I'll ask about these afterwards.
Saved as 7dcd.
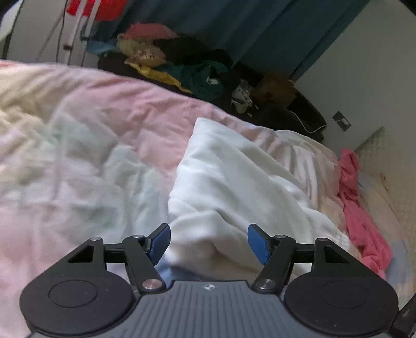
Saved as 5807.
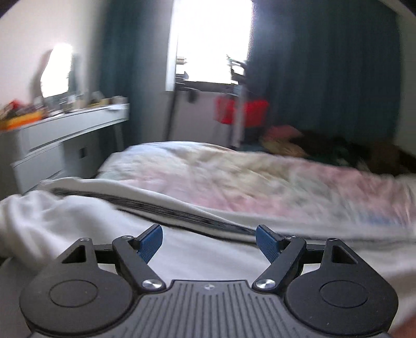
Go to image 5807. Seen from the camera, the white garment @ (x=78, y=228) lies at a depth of 19.7 cm.
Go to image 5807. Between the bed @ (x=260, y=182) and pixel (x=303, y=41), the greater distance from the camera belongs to pixel (x=303, y=41).
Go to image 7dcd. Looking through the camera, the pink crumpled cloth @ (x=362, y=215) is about 65.7 cm away.
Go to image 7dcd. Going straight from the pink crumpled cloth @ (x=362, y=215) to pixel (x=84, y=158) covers 95.9 cm.
